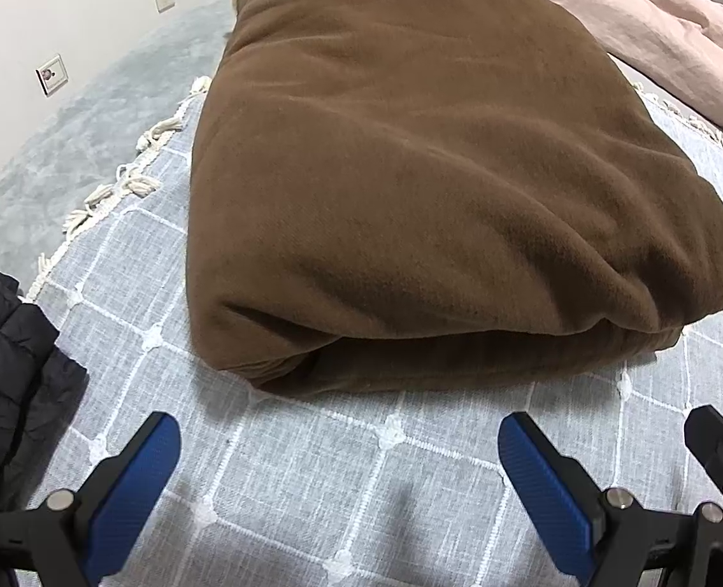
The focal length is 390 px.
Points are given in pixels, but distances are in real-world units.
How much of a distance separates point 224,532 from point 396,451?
0.279 ft

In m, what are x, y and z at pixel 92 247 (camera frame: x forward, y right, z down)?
(0.208, -0.173, -0.032)

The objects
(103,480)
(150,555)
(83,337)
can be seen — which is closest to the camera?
(103,480)

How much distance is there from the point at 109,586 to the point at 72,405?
9.8 cm

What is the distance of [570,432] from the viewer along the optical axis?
0.550 ft

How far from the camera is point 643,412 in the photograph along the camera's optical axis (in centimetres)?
17.0

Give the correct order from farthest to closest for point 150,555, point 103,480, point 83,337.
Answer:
1. point 83,337
2. point 150,555
3. point 103,480

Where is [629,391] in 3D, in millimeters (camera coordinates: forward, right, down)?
(176, 151, 52)

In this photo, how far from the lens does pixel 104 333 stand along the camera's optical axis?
180 mm

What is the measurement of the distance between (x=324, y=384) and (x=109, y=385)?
0.370 feet

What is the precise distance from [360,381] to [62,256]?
21.2 centimetres

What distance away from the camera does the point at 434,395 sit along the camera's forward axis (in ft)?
0.573

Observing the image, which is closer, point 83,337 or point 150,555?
point 150,555

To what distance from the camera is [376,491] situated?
152mm

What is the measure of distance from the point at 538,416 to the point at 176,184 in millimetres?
257

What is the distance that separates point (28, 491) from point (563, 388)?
29.1 cm

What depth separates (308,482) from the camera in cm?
15.3

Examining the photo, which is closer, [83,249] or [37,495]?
[37,495]

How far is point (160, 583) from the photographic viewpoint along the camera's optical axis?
121mm

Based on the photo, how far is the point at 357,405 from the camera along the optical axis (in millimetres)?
171

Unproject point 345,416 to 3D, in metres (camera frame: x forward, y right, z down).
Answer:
(0.168, -0.007, 0.055)

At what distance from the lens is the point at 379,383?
17.0cm

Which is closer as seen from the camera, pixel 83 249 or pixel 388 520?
pixel 388 520
